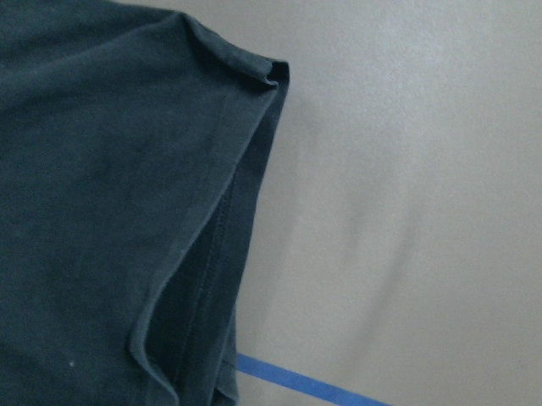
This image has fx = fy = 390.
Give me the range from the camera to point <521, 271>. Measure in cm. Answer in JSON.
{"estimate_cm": 24.7}
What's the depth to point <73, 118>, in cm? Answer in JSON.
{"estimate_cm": 21.9}
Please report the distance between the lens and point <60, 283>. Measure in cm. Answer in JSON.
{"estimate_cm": 21.0}
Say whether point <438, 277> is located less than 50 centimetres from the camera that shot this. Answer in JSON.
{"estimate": true}
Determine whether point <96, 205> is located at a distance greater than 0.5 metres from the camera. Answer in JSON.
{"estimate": false}
